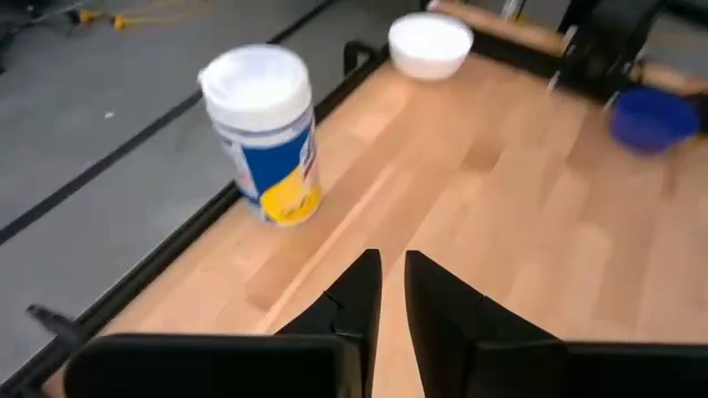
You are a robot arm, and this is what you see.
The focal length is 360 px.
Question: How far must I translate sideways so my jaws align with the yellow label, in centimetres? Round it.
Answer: To line the gripper up with the yellow label, it needs to move 9 centimeters left.

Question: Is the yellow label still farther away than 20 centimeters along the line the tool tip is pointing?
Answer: Yes

